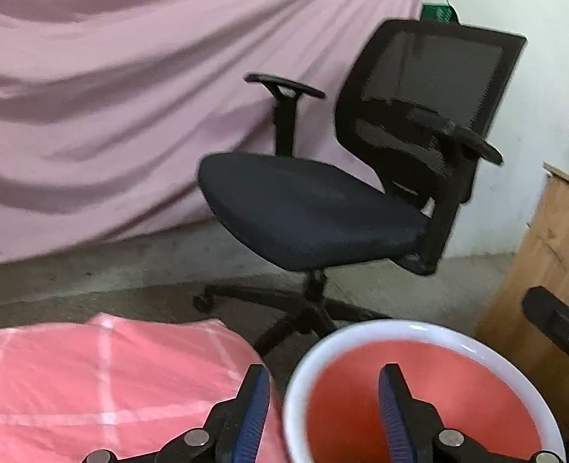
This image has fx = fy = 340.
the surface at x=484, y=264 depth value: 1.80 m
the surface at x=287, y=344/the surface at x=465, y=277 closer to camera: the surface at x=287, y=344
farther target (the surface at x=186, y=75, the surface at x=353, y=295): the surface at x=353, y=295
